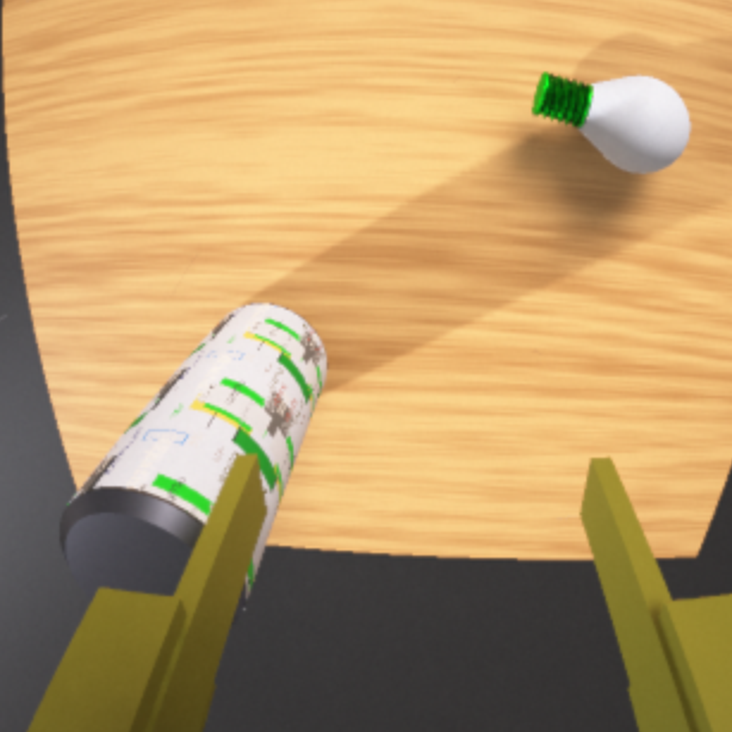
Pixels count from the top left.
the can at <194, 454> camera depth: 14.5 cm.
the bulb at <621, 118> camera depth: 16.8 cm.
more remote of the spot at pixel <65, 454> and the spot at pixel <420, 356>: The spot at pixel <65, 454>.
less depth (the spot at pixel <284, 3> vs the spot at pixel <225, 437>): The spot at pixel <225, 437>.
further back: the spot at pixel <273, 354> or the spot at pixel <406, 623>: The spot at pixel <406, 623>.
